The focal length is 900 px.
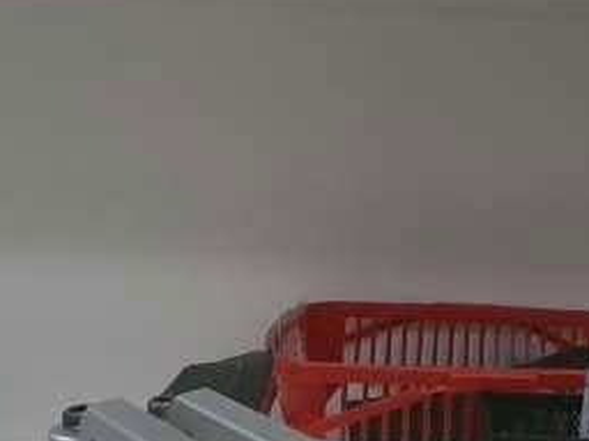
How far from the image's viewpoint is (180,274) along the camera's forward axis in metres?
0.669

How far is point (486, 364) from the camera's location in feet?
2.077

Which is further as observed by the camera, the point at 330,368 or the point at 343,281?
the point at 343,281

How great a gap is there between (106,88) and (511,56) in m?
0.288

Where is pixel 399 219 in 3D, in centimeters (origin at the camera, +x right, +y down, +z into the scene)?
(7.6, -0.1, 64.6)

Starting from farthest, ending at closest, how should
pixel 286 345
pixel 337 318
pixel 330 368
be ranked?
pixel 337 318
pixel 286 345
pixel 330 368

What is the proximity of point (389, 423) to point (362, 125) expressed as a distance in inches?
9.45

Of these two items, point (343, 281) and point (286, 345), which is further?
point (343, 281)

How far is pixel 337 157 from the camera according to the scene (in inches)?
25.47

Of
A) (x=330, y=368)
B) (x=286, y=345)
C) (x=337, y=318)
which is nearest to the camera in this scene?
(x=330, y=368)

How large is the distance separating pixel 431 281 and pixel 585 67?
0.190 m

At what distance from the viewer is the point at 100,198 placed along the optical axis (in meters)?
0.670

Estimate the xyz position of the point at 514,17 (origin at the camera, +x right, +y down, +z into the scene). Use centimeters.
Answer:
(15.4, -14.4, 61.4)

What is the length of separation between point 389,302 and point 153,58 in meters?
0.242

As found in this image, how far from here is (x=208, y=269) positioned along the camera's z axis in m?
0.666

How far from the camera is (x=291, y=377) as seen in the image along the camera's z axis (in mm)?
485

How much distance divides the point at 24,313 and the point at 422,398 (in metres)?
0.336

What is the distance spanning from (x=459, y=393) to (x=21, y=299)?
35.3 cm

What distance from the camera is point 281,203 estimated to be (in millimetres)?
655

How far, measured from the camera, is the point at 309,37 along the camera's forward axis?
2.100 ft

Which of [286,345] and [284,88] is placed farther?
[284,88]

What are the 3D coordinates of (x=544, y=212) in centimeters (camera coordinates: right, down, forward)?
(18.0, -0.5, 63.4)

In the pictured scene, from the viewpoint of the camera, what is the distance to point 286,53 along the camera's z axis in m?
0.643
